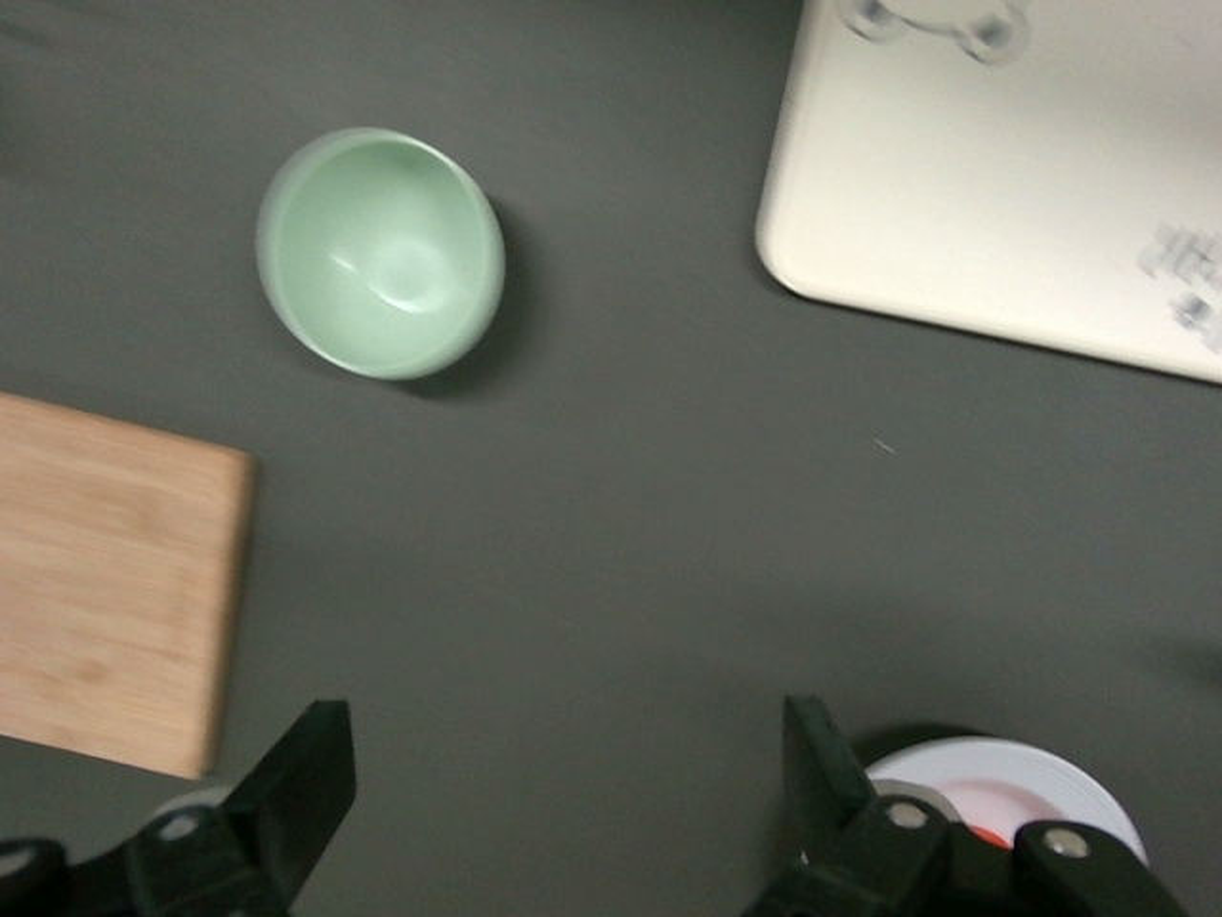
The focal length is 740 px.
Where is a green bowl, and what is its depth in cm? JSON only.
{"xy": [382, 251], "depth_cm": 46.0}
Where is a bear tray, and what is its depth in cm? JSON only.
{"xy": [1011, 172], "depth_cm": 44.1}
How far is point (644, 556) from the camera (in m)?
0.493
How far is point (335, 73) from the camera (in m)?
0.459
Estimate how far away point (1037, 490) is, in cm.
47.3
